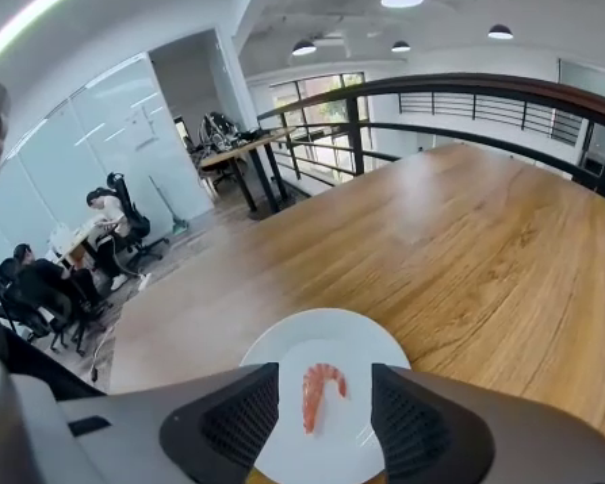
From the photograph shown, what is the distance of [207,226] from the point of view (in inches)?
88.41

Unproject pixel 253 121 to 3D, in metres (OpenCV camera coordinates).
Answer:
(-0.620, -1.518, 2.424)

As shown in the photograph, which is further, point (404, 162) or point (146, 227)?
point (146, 227)

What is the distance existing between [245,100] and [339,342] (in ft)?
9.381

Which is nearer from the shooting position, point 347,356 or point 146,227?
point 347,356

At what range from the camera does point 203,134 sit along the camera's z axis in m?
1.667

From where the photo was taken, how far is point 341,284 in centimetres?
21.5

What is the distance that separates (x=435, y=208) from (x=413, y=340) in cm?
22.2

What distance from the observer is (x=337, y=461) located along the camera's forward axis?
0.296ft

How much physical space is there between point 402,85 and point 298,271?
36.04 inches

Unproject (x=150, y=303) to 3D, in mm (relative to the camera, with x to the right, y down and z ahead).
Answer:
(-251, 93, 291)

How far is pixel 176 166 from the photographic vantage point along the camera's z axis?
7.471ft

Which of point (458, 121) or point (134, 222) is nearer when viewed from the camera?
point (134, 222)

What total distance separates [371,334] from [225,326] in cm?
15.9

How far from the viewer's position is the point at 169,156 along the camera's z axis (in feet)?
7.194

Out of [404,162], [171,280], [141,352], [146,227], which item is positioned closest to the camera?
[141,352]

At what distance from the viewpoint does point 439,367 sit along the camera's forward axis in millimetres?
117

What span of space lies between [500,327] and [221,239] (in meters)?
1.998

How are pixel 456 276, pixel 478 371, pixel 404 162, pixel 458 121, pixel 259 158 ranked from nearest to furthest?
pixel 478 371, pixel 456 276, pixel 404 162, pixel 259 158, pixel 458 121

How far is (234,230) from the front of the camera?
6.400 feet

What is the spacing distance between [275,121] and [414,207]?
3198mm

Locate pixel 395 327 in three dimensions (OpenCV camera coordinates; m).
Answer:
(0.081, 0.074, 0.156)

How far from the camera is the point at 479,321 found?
13.1cm
